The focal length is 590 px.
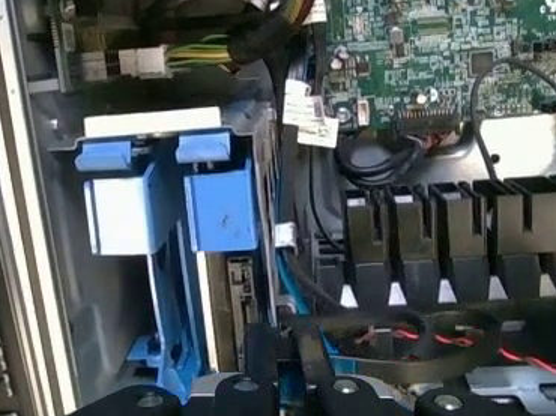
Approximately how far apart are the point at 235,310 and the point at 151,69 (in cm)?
10.1

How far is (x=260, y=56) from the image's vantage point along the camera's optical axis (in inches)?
9.80

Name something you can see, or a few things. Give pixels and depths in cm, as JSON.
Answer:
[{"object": "disk", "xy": [209, 214], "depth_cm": 19.3}]

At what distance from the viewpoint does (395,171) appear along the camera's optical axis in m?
0.31

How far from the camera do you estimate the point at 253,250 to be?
0.659 ft

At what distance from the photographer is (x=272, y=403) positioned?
4.06 inches

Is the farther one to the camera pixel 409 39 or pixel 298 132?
pixel 409 39

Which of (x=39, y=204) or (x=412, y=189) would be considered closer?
(x=39, y=204)

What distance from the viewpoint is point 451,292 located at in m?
0.26

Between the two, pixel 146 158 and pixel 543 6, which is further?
pixel 543 6

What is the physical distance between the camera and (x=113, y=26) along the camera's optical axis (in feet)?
0.74

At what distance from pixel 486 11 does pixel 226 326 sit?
209 millimetres

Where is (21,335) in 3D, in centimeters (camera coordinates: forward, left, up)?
(38.9, 17.1, -8.5)

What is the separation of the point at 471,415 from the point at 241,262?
0.11 m

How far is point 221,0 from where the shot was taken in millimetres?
300

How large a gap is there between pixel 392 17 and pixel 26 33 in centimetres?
19.3

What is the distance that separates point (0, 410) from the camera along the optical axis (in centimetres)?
37.9

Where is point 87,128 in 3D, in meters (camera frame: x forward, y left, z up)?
(0.187, 0.062, 0.026)
